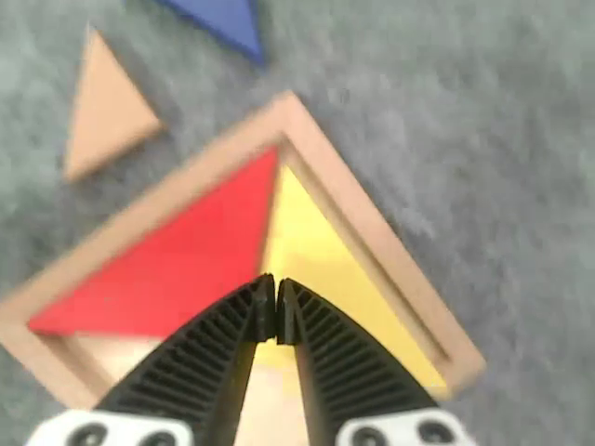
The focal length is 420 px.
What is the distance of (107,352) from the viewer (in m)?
0.148

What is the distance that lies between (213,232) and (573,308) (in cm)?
13.7

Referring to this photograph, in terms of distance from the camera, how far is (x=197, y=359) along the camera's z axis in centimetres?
9.3

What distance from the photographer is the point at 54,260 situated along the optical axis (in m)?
0.147

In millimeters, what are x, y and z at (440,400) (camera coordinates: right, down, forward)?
(57, 70, 164)

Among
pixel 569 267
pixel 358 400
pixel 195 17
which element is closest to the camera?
pixel 358 400

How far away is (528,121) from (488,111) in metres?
0.015

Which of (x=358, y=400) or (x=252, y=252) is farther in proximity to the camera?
(x=252, y=252)

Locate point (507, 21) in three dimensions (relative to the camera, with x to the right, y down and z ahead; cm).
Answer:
(7.4, -6.8, 14.6)

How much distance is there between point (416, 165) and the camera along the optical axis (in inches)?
5.75

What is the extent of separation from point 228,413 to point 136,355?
7.2cm

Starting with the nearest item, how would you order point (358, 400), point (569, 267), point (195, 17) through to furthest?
point (358, 400) < point (195, 17) < point (569, 267)

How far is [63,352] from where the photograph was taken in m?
0.143

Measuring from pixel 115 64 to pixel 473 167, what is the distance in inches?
4.88

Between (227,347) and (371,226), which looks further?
(371,226)

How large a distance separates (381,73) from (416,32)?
0.017 meters

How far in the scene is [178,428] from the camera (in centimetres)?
7.2

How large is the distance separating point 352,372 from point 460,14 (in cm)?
12.5

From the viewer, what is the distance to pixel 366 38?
0.148 meters

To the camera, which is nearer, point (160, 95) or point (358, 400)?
point (358, 400)

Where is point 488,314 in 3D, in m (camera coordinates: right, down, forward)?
(0.073, 0.036, 0.158)

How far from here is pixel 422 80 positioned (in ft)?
0.468

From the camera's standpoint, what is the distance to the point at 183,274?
14.4 cm
